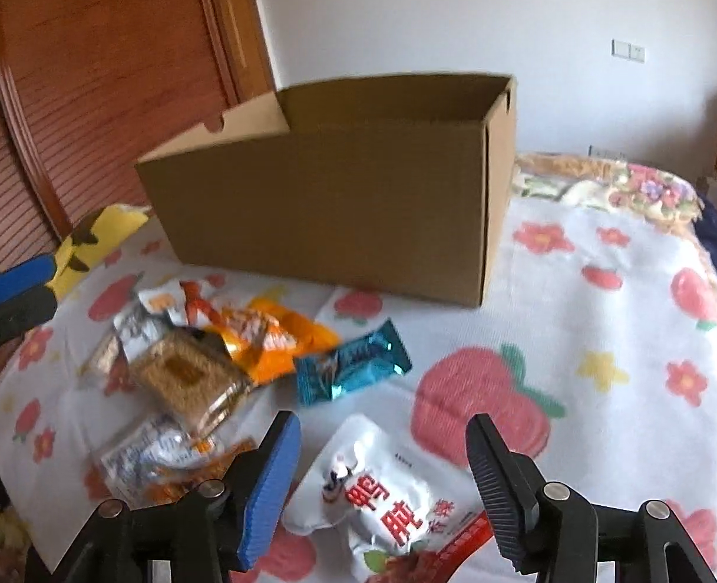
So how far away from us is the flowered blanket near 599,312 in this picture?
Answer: 207 mm
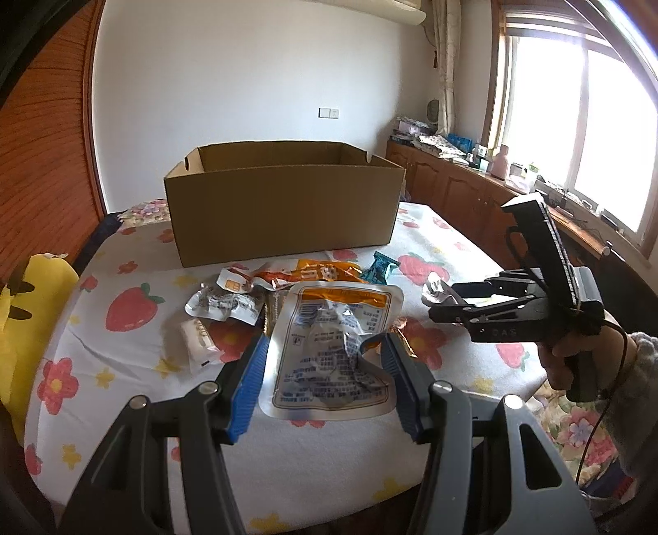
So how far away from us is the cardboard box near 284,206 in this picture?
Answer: 290 mm
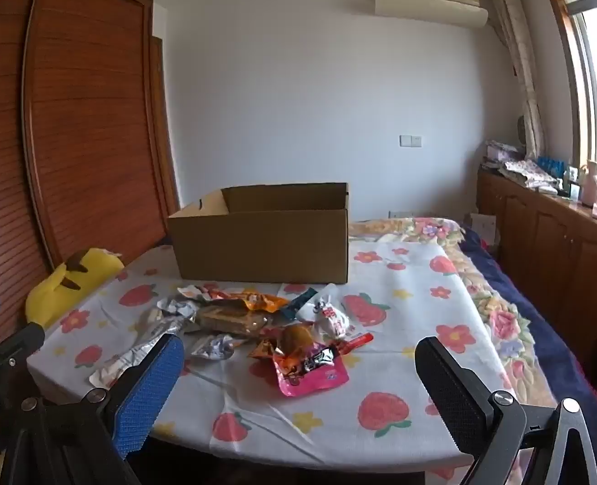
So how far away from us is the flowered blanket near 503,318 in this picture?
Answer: 643 mm
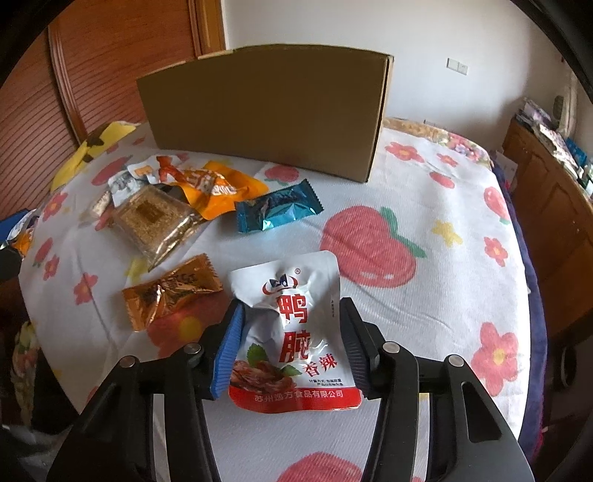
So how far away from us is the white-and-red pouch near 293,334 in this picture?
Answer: 101 mm
